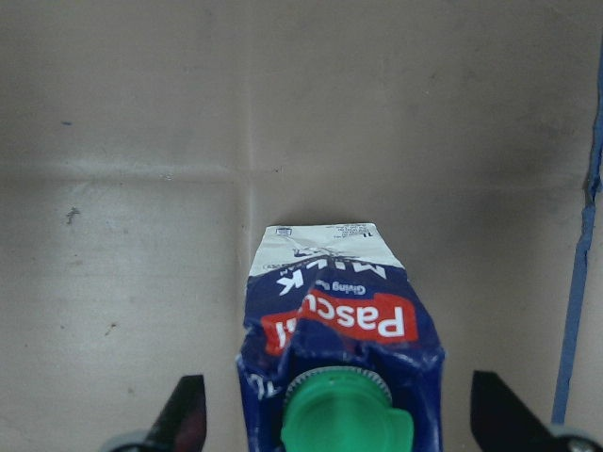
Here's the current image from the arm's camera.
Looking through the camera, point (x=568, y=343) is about 32 cm away.
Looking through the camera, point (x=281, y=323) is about 14 cm away.
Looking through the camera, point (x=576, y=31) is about 28 cm away.
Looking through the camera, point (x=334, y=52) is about 28 cm away.
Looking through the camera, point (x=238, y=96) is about 28 cm away.
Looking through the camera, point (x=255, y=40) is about 28 cm away.
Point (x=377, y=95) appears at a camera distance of 28 cm.
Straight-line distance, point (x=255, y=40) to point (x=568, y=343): 31 cm.
